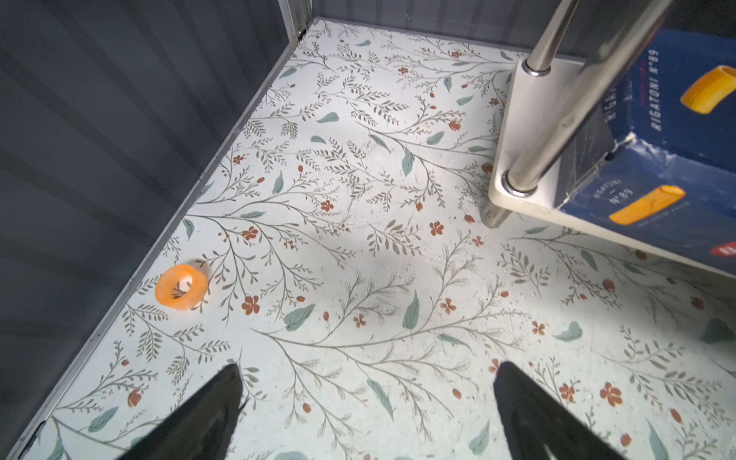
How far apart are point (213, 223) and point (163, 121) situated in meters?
0.137

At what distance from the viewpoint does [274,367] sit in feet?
0.768

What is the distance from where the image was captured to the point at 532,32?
0.426 meters

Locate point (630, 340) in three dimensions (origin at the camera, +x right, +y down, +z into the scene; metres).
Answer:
(0.238, 0.094, 0.234)

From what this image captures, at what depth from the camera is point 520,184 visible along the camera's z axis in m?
0.221

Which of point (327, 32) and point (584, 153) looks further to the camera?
point (327, 32)

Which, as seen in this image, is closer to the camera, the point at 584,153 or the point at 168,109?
the point at 584,153

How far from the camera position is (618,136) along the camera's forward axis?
163 millimetres

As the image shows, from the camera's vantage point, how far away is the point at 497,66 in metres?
0.398

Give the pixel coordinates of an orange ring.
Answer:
[181, 286]

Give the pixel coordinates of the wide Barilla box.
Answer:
(677, 158)

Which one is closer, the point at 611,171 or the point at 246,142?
the point at 611,171

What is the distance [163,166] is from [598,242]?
0.516 m

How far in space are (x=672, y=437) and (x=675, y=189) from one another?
7.52 inches

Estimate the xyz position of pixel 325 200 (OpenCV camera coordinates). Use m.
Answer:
(-0.051, -0.032, 0.306)

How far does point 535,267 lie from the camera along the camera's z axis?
0.870ft

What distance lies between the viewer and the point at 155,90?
29.6cm

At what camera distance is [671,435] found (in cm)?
20.5

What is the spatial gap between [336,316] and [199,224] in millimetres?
190
